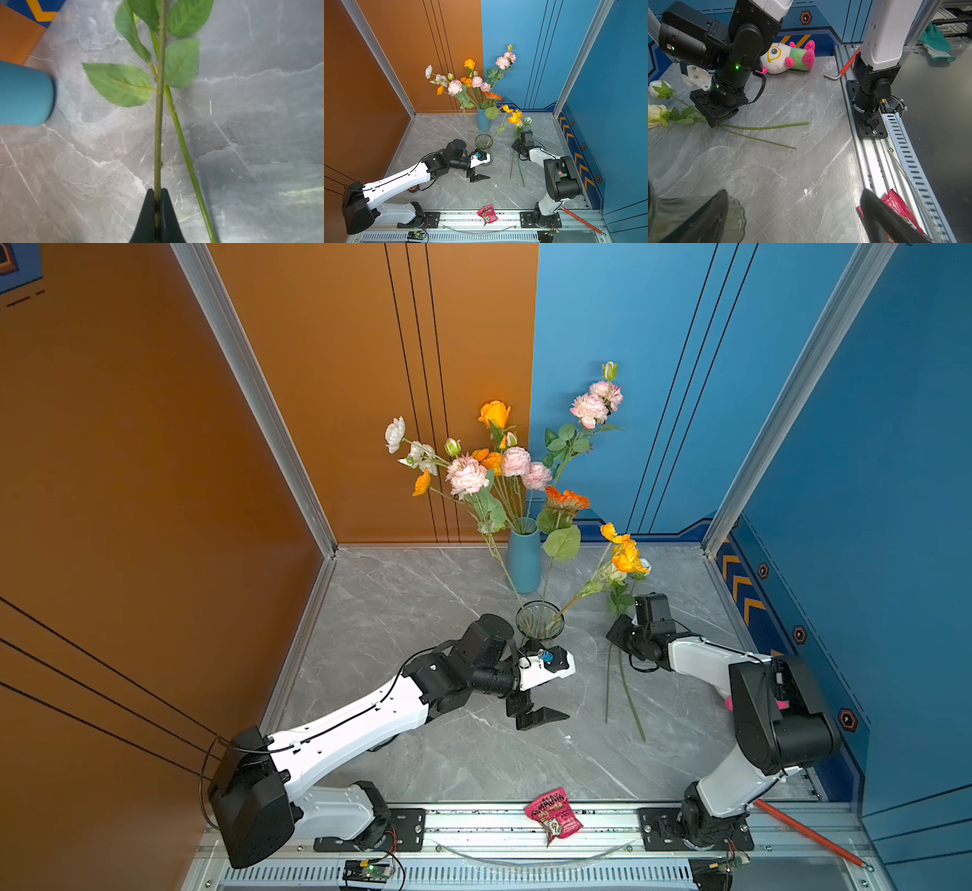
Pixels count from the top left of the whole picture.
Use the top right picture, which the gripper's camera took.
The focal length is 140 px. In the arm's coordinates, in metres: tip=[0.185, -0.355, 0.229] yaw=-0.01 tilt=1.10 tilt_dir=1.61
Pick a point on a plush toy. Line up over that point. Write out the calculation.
Plush toy: at (789, 56)
Going straight down, the gripper lands at: (803, 216)
Gap right in the image: about -0.023 m
Gap up in the image: about 0.415 m
Image right, in the arm's axes = (cos(yaw), sin(yaw)) = (cos(-0.01), sin(-0.01)) = (1.000, -0.010)
Image up, in the arm's axes = (-sin(yaw), cos(yaw)) = (0.010, 1.000)
Move = gap right * image right + gap up * image up = -0.023 * (1.000, -0.010) + 0.415 * (0.010, 1.000) = (-0.019, 0.415) m
New position = tip + move = (0.185, -0.355) + (-0.019, 0.415) = (0.166, 0.060) m
Distance to move = sqrt((-0.019)^2 + 0.415^2) = 0.415 m
Lined up already (within 0.02 m)? 0.415 >= 0.02, so no
